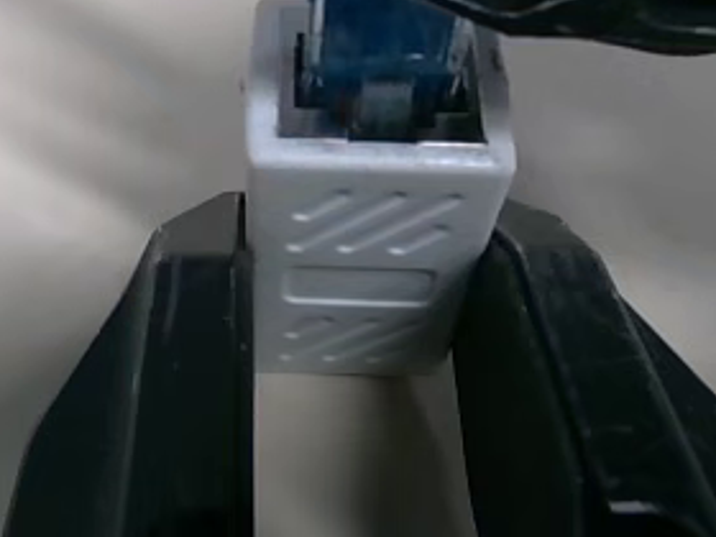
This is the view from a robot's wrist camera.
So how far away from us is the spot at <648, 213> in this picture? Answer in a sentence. I'd say 11.4 centimeters.
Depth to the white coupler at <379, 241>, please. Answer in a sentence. The camera is 8.4 centimeters from the white coupler at <379, 241>.
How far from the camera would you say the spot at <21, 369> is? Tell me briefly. 9.5 centimeters or so.
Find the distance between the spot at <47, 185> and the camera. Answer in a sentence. The spot at <47, 185> sits about 10.9 centimeters away.
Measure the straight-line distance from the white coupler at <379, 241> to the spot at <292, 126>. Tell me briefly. 1.2 centimeters or so.
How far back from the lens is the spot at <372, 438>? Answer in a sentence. It's 9.8 centimeters away.
